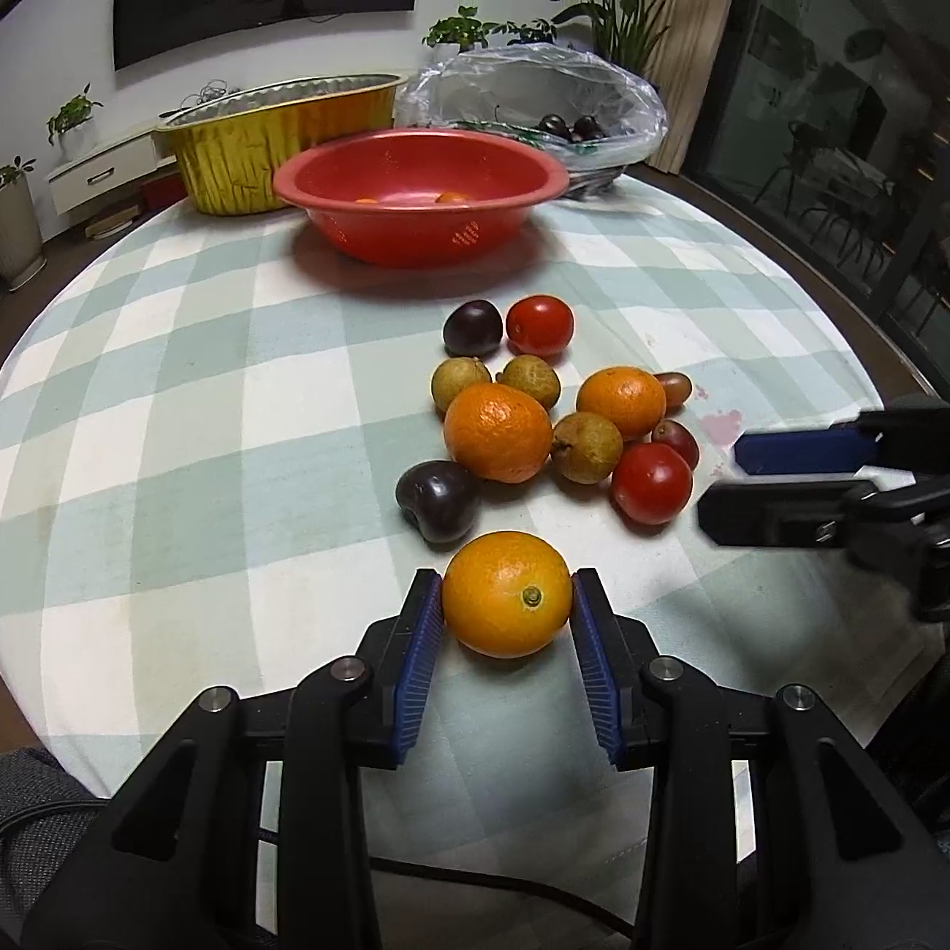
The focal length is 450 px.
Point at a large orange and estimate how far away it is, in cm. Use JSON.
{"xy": [508, 585], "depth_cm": 10.7}
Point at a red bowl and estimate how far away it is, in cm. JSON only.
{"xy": [488, 180], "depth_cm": 31.1}
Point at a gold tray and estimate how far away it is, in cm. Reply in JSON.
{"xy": [228, 143], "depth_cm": 22.8}
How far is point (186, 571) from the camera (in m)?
0.133
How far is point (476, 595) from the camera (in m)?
0.108
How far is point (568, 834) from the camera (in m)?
0.103
